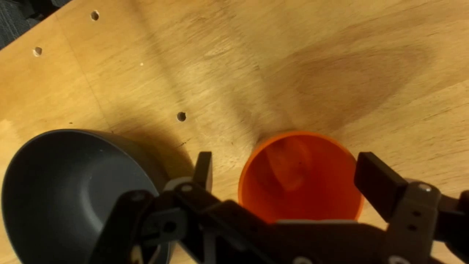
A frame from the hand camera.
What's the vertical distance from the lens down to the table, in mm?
approximately 248 millimeters

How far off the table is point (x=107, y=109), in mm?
approximately 0 millimeters

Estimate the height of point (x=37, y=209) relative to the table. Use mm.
approximately 34 millimeters

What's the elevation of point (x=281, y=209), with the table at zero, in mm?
approximately 22 millimeters

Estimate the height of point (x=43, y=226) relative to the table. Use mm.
approximately 32 millimeters

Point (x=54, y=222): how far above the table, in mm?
approximately 24 millimeters

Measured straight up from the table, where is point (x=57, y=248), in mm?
approximately 29 millimeters

